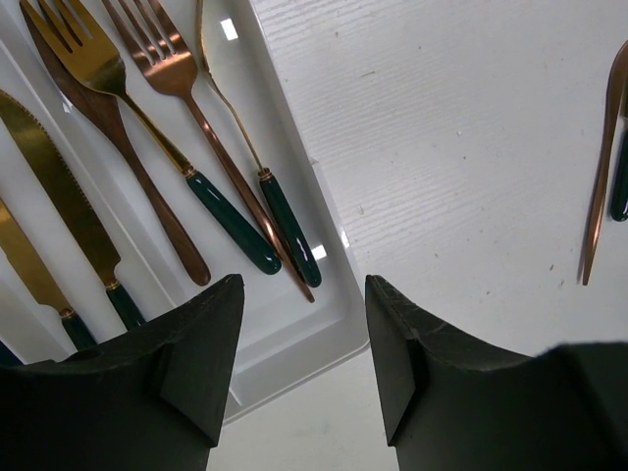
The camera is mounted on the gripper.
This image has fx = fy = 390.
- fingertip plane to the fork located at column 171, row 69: 11 centimeters
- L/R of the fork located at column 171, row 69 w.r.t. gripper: left
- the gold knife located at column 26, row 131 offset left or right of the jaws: 14 centimeters to the left
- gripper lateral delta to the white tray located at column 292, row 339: 1 centimeter to the left
